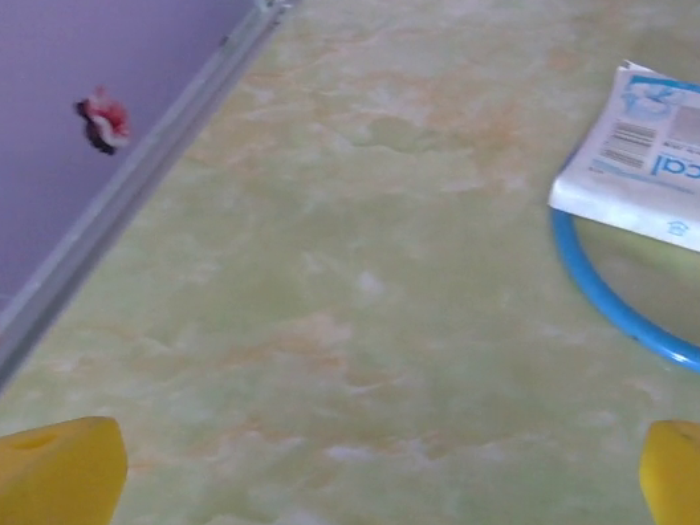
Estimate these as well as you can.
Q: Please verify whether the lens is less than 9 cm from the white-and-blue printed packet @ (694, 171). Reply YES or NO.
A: NO
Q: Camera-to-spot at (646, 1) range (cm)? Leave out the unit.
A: 32.4
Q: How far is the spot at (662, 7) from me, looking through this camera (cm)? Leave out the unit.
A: 31.8
